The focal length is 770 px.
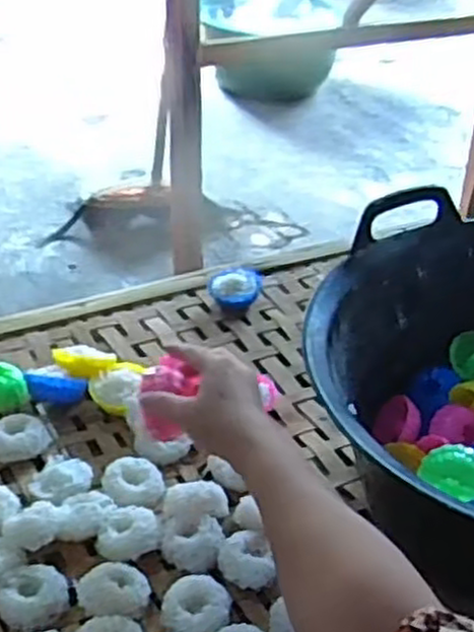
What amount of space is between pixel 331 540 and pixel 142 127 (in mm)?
1719

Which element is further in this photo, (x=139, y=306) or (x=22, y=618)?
(x=139, y=306)

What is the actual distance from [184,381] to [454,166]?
1531mm

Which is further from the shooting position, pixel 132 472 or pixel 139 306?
pixel 139 306

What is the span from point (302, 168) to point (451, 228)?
4.081 feet

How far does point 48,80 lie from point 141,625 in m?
1.98

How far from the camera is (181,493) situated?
66.0 cm

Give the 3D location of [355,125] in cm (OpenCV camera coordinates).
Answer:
(32.6, -49.8, 214.8)

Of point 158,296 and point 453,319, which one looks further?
point 158,296

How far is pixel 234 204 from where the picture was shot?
1.83m

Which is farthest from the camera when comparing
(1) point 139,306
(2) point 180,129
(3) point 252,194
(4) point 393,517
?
(3) point 252,194

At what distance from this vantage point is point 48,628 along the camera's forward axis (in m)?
0.58

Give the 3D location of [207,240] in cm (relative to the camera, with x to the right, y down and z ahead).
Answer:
(-5.6, -15.2, 172.2)

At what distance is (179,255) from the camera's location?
139.4 centimetres

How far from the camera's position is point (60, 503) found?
66.2cm

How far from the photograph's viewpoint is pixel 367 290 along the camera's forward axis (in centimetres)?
72.3

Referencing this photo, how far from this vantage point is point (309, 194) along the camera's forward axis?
6.060 ft

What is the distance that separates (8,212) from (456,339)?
1.24m

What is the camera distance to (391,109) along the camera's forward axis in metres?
2.27

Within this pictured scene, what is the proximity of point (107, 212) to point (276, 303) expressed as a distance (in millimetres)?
890

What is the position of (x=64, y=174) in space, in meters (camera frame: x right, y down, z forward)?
(-0.385, -0.308, 1.922)

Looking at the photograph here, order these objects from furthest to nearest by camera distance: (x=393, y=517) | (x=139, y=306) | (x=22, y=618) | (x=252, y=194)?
(x=252, y=194), (x=139, y=306), (x=393, y=517), (x=22, y=618)

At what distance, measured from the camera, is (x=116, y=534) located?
629mm
